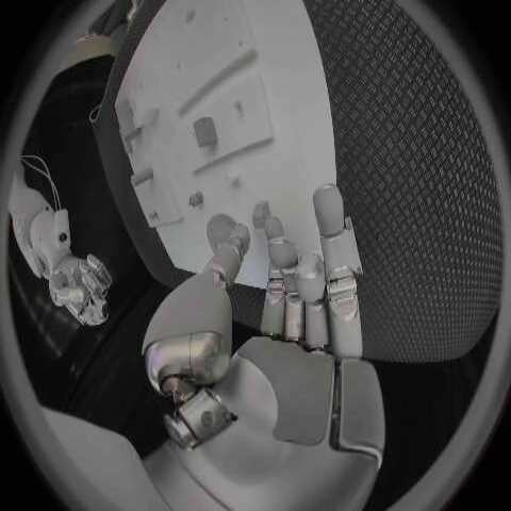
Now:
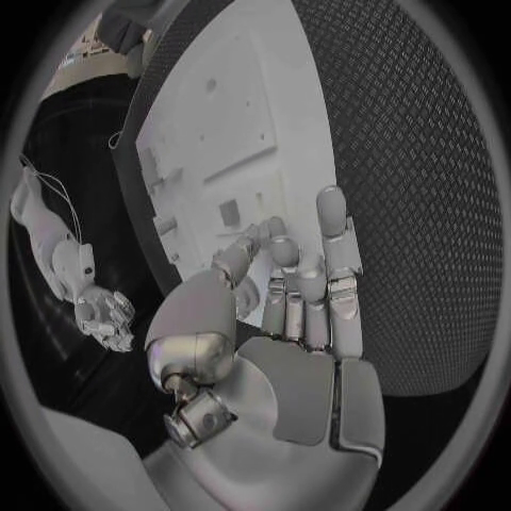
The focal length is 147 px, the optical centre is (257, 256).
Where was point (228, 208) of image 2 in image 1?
[202, 123]
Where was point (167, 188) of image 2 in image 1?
[144, 138]
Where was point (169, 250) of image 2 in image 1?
[148, 210]
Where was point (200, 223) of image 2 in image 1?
[176, 163]
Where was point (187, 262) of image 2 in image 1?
[166, 217]
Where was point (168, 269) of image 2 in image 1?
[149, 234]
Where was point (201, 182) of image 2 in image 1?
[177, 115]
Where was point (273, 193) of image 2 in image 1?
[253, 100]
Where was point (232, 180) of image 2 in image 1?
[209, 102]
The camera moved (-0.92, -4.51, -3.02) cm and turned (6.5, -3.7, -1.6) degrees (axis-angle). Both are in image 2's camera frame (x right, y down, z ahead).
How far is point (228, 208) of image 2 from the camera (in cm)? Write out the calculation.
Match in image 1: (202, 123)
Lens distortion: too large to triangulate
Depth by eye ≈ 15.5 cm
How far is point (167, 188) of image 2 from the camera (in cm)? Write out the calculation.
Match in image 1: (144, 138)
Lens distortion: too large to triangulate
Depth by eye ≈ 23.6 cm
